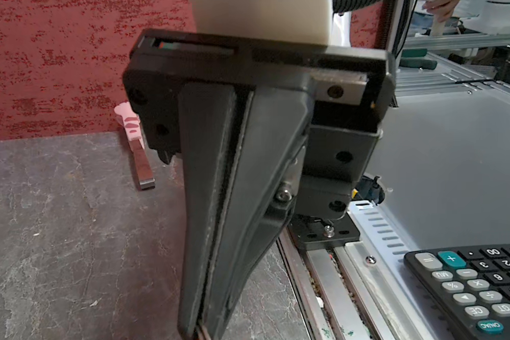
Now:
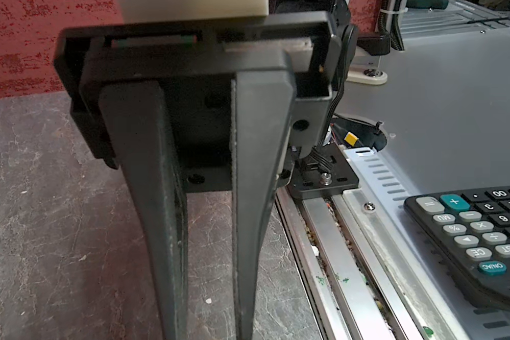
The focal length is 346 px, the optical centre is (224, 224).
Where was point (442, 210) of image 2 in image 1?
[440, 267]
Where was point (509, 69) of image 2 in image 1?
[496, 129]
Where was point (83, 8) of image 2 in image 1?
[98, 59]
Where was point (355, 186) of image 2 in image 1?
[356, 238]
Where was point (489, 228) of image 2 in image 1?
[485, 287]
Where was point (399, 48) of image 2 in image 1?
[393, 104]
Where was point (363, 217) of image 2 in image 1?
[365, 270]
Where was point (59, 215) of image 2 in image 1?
[71, 259]
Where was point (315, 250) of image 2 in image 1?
[320, 301]
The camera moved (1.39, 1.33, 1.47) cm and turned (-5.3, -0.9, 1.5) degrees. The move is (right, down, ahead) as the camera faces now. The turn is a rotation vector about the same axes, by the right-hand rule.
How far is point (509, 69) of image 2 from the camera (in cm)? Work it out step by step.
Match in image 1: (496, 129)
Lens distortion: small, but non-square pixels can throw off triangulation
Estimated depth ≈ 52.8 cm
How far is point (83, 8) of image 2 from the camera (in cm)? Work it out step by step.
Match in image 1: (98, 59)
Lens distortion: small, but non-square pixels can throw off triangulation
Estimated depth ≈ 57.3 cm
